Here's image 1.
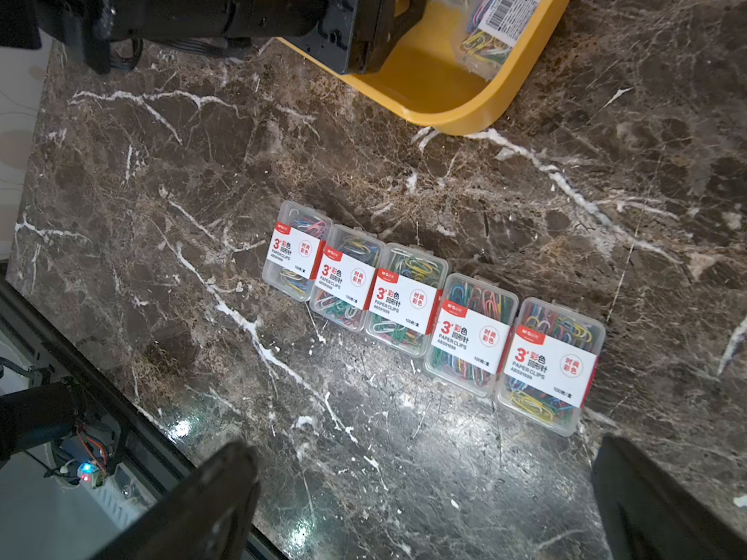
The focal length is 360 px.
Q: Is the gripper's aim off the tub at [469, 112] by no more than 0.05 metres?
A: No.
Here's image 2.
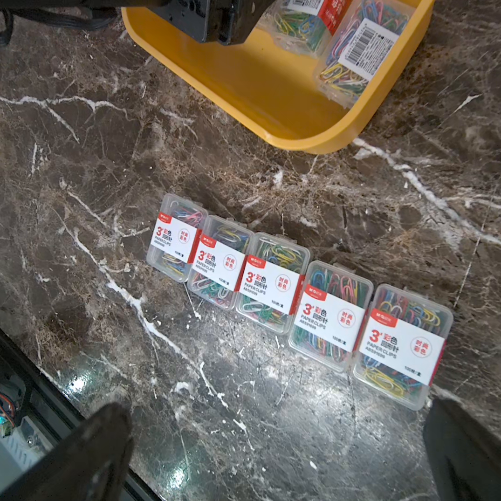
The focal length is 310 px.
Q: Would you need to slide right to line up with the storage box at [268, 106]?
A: No.
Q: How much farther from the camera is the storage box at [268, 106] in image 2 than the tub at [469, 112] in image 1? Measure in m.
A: 0.081 metres.
